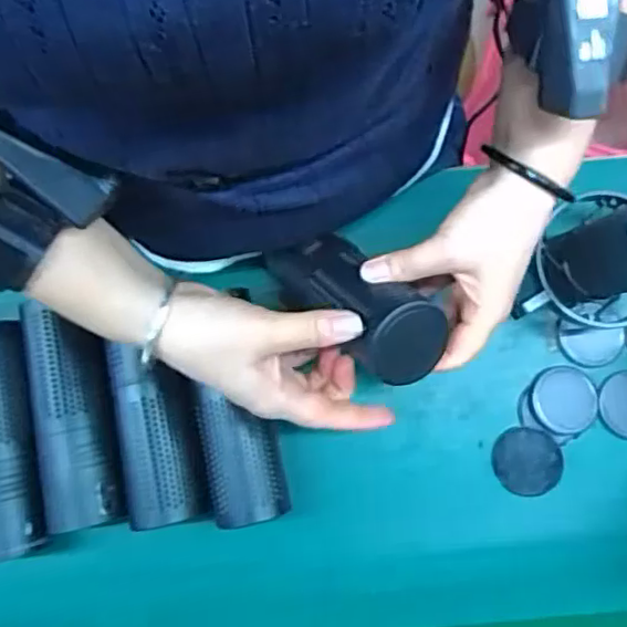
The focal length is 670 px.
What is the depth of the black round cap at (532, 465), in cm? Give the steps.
Edge pixels: (490, 462), (564, 462)
True size ≈ 5.6 cm
Size in pixels = 564 - 490 = 74 px
Distance = focal length * true size / size in pixels = 670 * 5.6 / 74 = 50.7 cm
